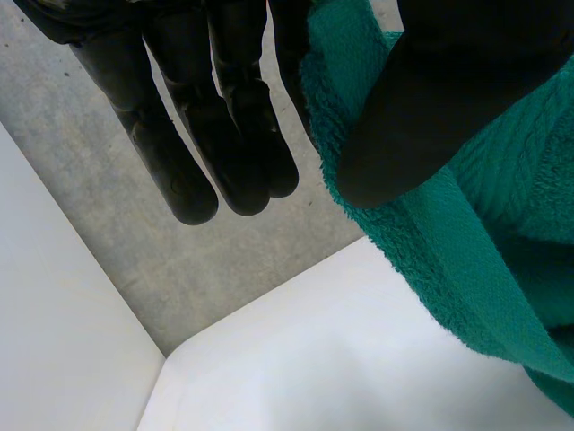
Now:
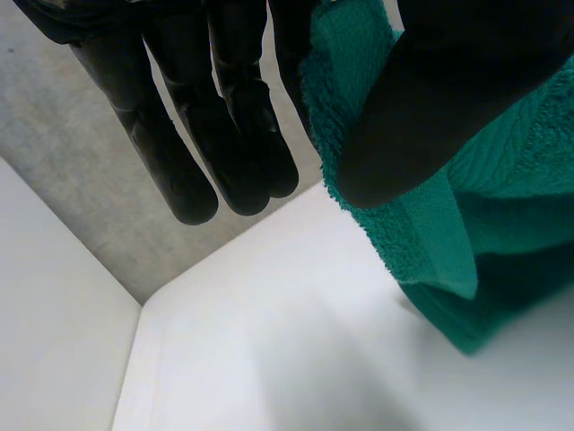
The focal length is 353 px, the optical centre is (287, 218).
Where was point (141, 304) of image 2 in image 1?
[165, 356]
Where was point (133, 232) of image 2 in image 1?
[165, 270]
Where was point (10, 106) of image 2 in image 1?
[58, 129]
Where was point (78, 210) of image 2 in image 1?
[110, 242]
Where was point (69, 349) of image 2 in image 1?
[63, 409]
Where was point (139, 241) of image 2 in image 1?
[171, 281]
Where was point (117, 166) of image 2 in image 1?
[156, 196]
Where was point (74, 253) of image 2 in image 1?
[98, 289]
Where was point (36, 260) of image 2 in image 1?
[50, 293]
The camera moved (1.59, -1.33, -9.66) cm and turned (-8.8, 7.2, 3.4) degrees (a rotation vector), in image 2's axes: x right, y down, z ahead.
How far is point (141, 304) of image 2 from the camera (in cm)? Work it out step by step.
In image 1: (165, 356)
Lens distortion: small
With the camera's turn undone = (165, 356) rotated by (8.8, -7.2, -3.4) degrees = (127, 310)
Disparity in x = 127 - 141 = -14 px
Pixels from centre = 127 - 287 = -160 px
Depth = (focal length × move right - pixels from centre × move ahead) / disparity = (353 × 1.59 - (-160) × (-9.66)) / (-14) = (561.27 - 1545.6) / (-14) = -984.33 / (-14) = 70.3 cm
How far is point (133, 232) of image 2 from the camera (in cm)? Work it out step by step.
In image 1: (165, 270)
Lens distortion: small
With the camera's turn undone = (165, 270) rotated by (8.8, -7.2, -3.4) degrees = (117, 225)
Disparity in x = 117 - 133 = -16 px
Pixels from centre = 117 - 287 = -170 px
Depth = (focal length × move right - pixels from centre × move ahead) / disparity = (353 × 1.59 - (-170) × (-9.66)) / (-16) = (561.27 - 1642.2) / (-16) = -1080.93 / (-16) = 67.6 cm
